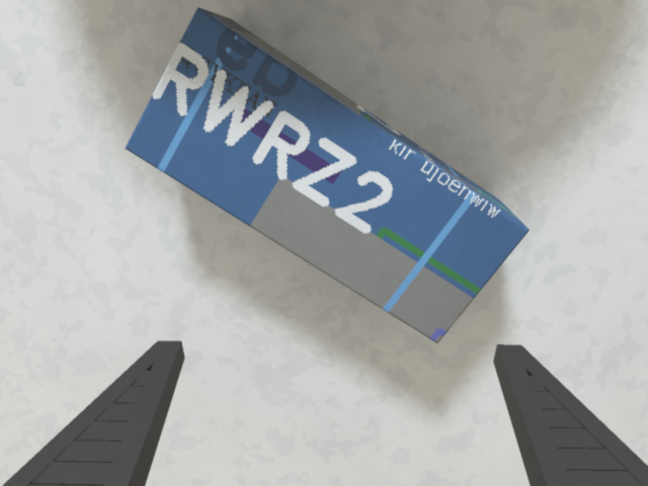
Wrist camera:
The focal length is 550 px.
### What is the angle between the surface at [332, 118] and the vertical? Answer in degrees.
90°

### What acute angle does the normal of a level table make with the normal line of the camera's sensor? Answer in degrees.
18°

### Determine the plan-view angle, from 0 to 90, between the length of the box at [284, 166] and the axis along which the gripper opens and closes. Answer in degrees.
33°

